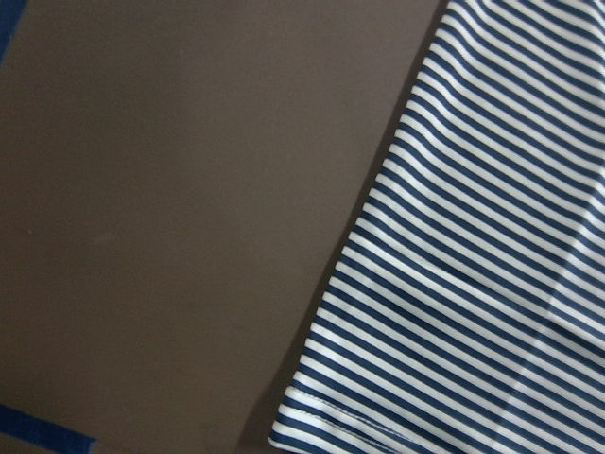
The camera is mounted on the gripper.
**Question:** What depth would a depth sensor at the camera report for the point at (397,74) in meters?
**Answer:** 0.183 m.

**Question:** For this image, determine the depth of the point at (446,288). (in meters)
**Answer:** 0.183 m.

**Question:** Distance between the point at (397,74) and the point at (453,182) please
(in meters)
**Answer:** 0.051 m.

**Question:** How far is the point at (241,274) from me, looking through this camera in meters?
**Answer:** 0.177 m.

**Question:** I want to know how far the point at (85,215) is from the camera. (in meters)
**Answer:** 0.174 m.

